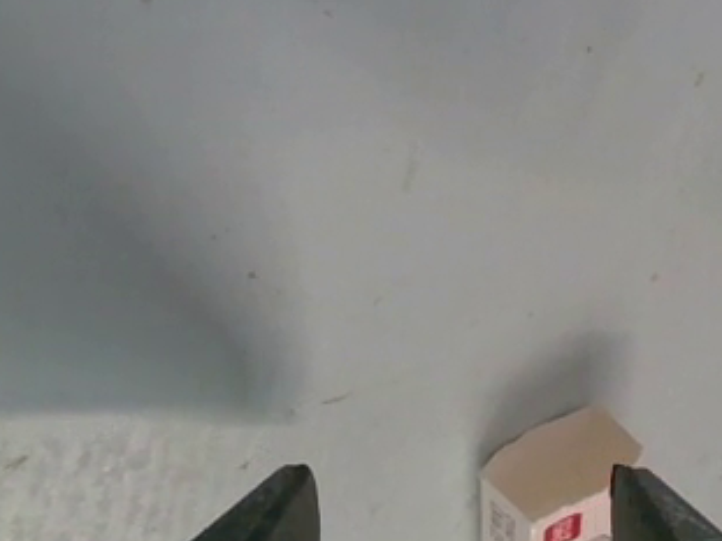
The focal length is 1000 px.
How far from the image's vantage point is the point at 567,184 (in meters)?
0.16

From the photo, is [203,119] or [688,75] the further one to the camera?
[688,75]

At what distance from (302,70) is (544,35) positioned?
3.8 cm

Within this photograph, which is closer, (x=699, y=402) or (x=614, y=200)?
(x=614, y=200)

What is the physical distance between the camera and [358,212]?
0.14 metres

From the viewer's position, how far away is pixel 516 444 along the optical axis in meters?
0.19

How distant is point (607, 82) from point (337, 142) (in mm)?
48

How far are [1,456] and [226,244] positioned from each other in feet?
0.13

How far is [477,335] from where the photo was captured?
170 millimetres

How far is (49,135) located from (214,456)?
58mm

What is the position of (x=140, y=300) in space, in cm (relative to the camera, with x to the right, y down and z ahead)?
(-2.7, 0.4, 13.0)

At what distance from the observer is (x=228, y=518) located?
118mm

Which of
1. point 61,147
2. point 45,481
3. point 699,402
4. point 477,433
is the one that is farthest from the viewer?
point 699,402

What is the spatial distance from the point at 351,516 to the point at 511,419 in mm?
36

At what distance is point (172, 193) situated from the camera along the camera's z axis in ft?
0.41

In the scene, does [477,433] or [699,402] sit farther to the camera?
[699,402]

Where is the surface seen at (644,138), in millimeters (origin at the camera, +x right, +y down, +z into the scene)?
(48, -22, 167)

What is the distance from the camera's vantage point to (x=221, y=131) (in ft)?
0.41

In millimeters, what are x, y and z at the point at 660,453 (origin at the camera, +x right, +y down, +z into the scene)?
(72, 44, 229)

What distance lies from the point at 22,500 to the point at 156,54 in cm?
6.3

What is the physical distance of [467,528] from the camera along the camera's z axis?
20.0 centimetres

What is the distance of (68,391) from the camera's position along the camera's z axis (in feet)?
0.43

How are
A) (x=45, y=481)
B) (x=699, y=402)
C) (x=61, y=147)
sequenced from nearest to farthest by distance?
(x=61, y=147), (x=45, y=481), (x=699, y=402)
